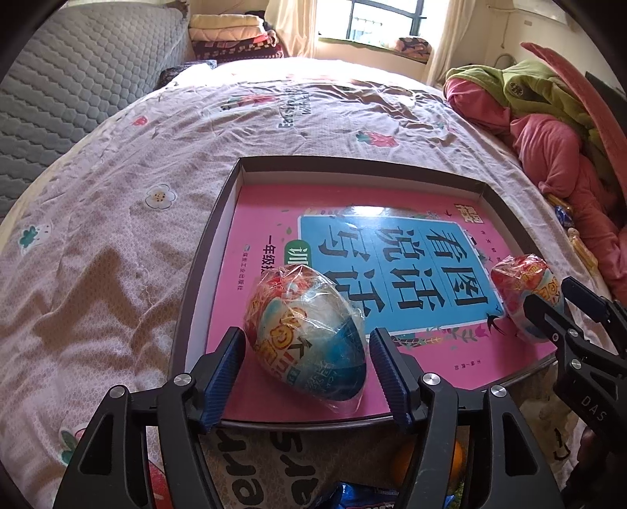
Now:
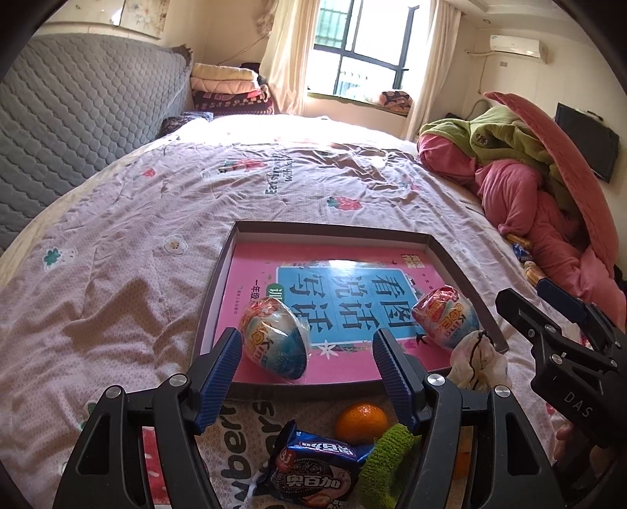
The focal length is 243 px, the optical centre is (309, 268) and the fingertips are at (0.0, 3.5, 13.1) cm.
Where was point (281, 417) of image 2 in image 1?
[314, 454]
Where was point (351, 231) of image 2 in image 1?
[392, 169]
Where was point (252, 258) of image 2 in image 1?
[264, 205]
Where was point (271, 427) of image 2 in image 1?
[300, 470]
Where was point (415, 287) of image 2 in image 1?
[478, 248]
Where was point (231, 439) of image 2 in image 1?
[242, 490]
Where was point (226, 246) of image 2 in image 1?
[226, 190]
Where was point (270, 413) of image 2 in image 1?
[296, 448]
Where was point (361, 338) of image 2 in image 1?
[425, 324]
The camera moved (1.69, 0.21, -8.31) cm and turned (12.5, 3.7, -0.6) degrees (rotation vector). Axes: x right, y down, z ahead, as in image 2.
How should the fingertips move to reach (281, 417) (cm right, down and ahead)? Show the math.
Match in image 1: (314, 454)
Lens distortion: too large to triangulate
Depth by eye ≈ 15.8 cm
Right of the camera ≈ -2.1 cm
Down from the camera ≈ 11.3 cm
Offset = (right, down, depth) − fingertips = (-2.1, 11.3, 15.8) − (0.0, 3.5, 13.1) = (-2.1, 7.8, 2.7) cm
Is that point where the fingertips would close? no
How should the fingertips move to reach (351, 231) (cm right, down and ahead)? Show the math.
Match in image 1: (392, 169)
Lens distortion: too large to triangulate
Depth by eye ≈ 34.0 cm
Right of the camera = (x − centre x) × depth / focal length = (351 − 309) × 34.0 / 243 = 5.9 cm
Down from the camera = (y − centre y) × depth / focal length = (231 − 268) × 34.0 / 243 = -5.2 cm
Offset = (right, down, depth) − fingertips = (5.9, -5.2, 34.0) − (0.0, 3.5, 13.1) = (5.9, -8.7, 20.9) cm
Is that point where the fingertips would close? no
